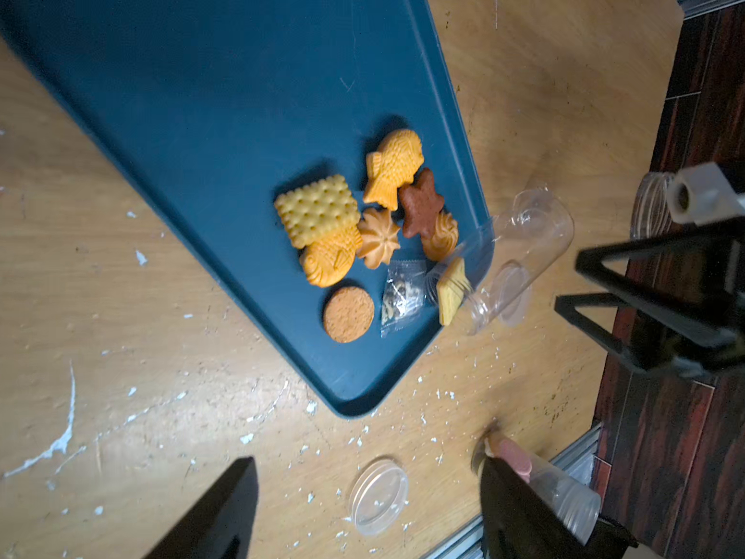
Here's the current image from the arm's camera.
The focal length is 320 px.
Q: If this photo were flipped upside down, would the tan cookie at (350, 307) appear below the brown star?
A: no
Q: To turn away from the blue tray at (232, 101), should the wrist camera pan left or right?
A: right
